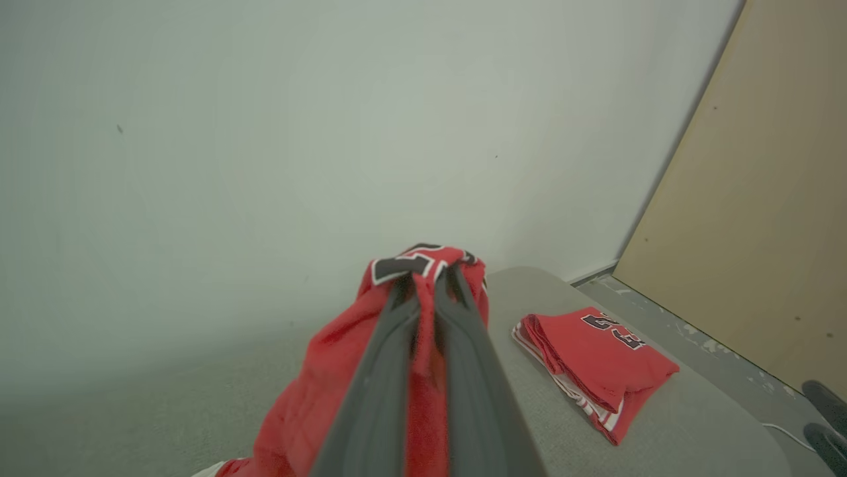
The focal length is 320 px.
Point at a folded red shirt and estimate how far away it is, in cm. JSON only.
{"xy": [596, 357], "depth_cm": 41.9}
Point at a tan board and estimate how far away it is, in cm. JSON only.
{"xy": [760, 232], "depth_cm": 100.5}
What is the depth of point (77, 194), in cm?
33.0
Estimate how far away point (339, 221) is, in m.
0.532
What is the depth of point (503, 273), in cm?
66.4
